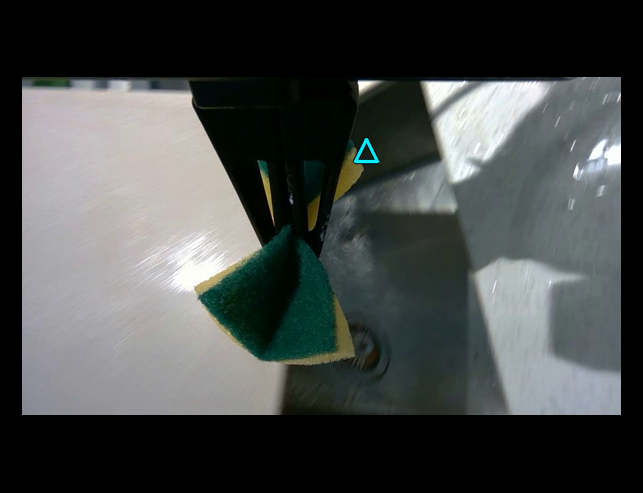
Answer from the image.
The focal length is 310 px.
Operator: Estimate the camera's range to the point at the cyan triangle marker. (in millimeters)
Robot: about 247 mm
